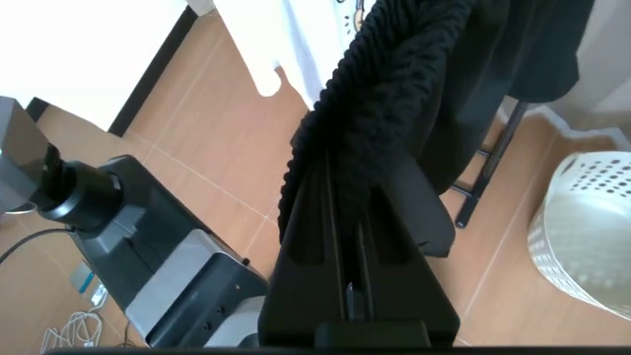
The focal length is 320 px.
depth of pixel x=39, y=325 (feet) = 5.4
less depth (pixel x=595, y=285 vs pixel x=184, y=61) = pixel x=595, y=285
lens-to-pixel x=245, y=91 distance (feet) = 5.4
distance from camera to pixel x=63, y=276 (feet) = 5.6
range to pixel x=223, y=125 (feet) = 5.3
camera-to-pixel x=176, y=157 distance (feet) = 5.4
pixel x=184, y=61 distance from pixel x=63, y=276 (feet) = 4.5
